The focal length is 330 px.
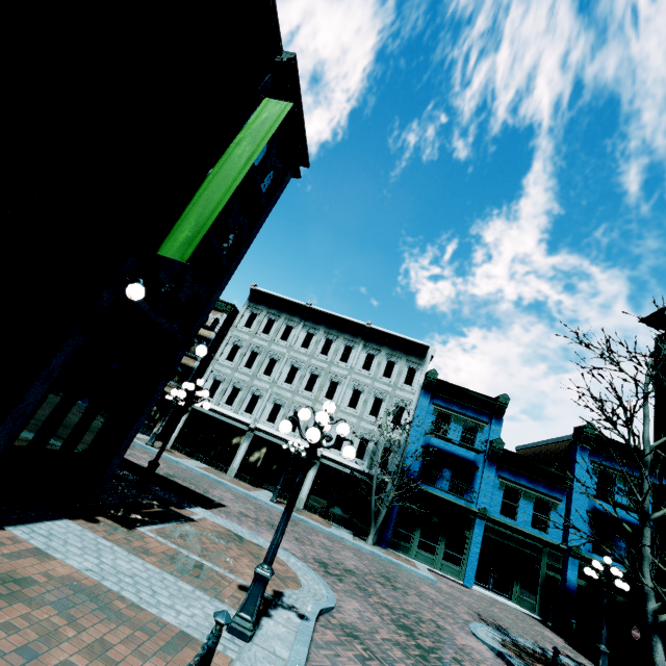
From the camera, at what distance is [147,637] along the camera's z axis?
161 inches

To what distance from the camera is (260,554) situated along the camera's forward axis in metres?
9.41

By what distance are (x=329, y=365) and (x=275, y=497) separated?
9.64 m

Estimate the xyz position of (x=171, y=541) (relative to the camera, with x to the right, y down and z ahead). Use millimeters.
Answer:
(-3557, 4587, 7320)

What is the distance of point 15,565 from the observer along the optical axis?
437cm

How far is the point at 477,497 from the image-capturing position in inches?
813

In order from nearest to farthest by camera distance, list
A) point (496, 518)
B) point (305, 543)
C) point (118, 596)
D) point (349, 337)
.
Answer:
1. point (118, 596)
2. point (305, 543)
3. point (496, 518)
4. point (349, 337)

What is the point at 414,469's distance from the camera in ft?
70.4

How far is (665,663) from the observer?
7.25m

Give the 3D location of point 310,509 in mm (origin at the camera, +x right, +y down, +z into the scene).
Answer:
(-1422, 11214, 21172)

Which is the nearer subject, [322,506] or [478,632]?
[478,632]

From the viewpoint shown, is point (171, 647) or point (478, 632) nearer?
point (171, 647)

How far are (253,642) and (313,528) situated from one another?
13.5m

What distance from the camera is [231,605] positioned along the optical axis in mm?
5719

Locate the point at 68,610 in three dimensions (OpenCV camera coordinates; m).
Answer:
(-3.17, 3.32, 3.99)

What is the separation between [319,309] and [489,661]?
2097 centimetres

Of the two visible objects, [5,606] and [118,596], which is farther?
[118,596]

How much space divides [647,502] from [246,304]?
2510cm

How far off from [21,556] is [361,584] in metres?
9.51

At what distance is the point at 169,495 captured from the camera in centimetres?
1085

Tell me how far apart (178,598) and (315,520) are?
1534 centimetres

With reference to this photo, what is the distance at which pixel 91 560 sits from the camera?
519 centimetres

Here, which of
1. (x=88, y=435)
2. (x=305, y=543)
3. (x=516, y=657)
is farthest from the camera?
(x=305, y=543)
